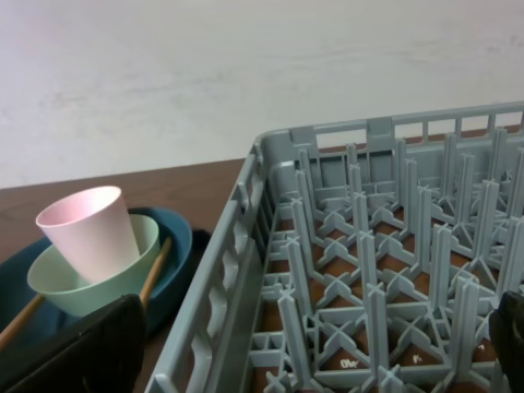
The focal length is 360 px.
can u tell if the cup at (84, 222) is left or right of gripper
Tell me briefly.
Left for the cup at (84, 222).

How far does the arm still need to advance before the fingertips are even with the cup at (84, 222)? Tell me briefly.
Around 0.200 m to go.

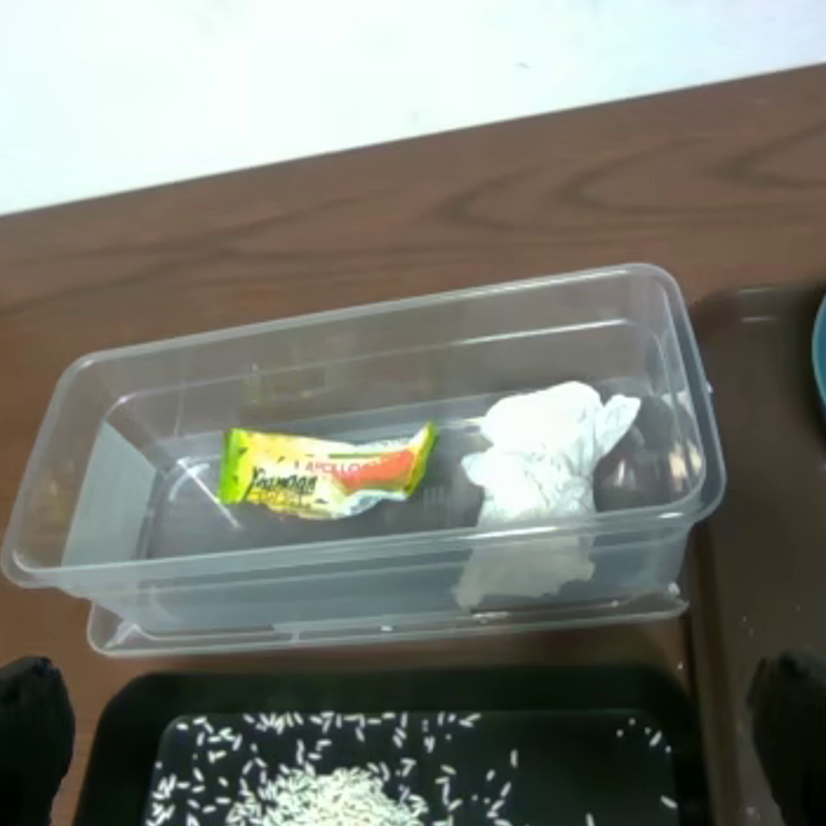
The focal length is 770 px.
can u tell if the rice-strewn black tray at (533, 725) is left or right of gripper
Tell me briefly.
Right for the rice-strewn black tray at (533, 725).

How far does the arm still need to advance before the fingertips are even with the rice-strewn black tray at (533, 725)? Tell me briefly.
Around 0.181 m to go.

